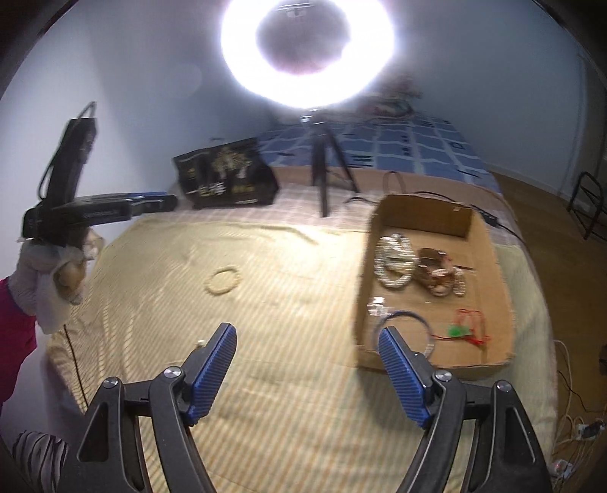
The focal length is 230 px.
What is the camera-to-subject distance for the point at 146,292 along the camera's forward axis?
356 millimetres

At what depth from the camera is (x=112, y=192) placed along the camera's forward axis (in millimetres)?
465

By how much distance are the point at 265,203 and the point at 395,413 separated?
1.473ft

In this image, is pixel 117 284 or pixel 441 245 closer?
pixel 441 245

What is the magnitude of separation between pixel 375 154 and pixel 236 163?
0.462 m

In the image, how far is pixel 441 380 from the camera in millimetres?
66

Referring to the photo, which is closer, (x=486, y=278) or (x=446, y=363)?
(x=446, y=363)

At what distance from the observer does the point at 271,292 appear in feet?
1.057

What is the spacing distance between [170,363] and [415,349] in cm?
31.2

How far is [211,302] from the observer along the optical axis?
0.323 meters

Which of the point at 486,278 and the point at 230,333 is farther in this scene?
the point at 486,278

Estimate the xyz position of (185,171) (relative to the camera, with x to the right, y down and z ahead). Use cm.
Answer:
(-28.4, -21.9, 47.1)

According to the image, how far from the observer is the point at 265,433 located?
0.193 metres

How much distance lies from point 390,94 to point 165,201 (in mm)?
1057

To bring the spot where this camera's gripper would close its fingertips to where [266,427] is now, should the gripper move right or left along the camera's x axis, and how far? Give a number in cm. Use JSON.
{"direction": "left", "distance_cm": 4.1}

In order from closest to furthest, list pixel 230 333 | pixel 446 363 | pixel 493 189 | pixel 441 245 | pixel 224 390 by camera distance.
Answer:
1. pixel 230 333
2. pixel 446 363
3. pixel 224 390
4. pixel 441 245
5. pixel 493 189

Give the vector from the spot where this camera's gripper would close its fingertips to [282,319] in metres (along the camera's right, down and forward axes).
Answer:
(-0.029, 0.034, 0.159)

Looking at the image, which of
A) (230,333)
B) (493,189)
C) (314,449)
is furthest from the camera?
(493,189)

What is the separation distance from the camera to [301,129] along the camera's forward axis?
0.975m

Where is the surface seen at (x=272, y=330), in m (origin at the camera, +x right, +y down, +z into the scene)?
(-0.040, 0.083, 0.279)

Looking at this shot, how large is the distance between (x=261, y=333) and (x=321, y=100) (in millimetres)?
376

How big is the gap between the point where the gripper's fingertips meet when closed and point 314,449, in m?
0.154

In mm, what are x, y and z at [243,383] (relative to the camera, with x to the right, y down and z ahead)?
(-70, 137, 235)

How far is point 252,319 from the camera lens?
11.60 inches

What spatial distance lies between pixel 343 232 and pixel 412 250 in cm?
11.9

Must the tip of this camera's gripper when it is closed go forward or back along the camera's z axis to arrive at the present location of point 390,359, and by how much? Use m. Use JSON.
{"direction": "back", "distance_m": 0.035}

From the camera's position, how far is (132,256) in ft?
1.440
